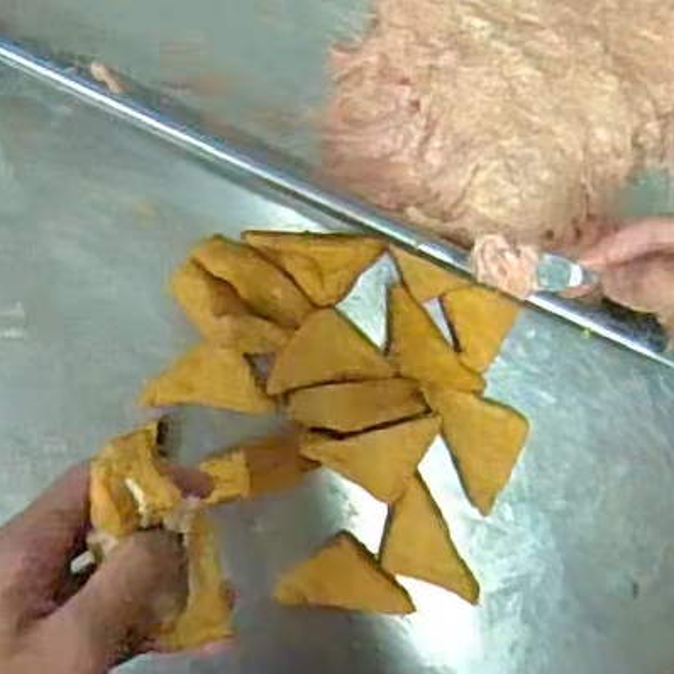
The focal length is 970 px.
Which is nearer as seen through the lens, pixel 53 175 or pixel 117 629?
pixel 117 629

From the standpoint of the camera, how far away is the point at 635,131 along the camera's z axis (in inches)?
22.53

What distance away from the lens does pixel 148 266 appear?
0.60 metres

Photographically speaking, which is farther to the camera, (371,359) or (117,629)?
(371,359)

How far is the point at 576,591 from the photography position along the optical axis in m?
0.62

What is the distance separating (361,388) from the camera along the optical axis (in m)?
0.58

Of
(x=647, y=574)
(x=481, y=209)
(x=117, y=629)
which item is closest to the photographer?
(x=117, y=629)

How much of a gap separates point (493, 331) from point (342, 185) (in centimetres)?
12.5

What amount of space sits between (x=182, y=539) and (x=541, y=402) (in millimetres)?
290

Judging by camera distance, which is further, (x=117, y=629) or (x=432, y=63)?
(x=432, y=63)

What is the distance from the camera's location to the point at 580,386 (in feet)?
2.01

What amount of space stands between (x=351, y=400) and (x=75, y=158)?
22.8 centimetres

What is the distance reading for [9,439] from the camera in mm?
603

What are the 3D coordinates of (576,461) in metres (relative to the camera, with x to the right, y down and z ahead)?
(0.150, 0.077, 0.618)

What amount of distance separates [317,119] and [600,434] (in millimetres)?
264

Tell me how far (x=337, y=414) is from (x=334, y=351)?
3.7 centimetres

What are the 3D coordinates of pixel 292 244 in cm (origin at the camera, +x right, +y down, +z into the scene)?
(-2.7, -5.6, 58.9)

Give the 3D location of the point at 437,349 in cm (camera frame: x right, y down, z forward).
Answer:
(6.0, 0.7, 58.0)

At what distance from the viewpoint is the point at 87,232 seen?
60.5 cm

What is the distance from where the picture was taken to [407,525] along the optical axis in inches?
22.76

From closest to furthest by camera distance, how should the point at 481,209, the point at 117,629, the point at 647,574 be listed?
1. the point at 117,629
2. the point at 481,209
3. the point at 647,574

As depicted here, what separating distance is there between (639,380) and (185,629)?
0.34 meters

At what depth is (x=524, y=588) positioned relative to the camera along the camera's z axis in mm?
623
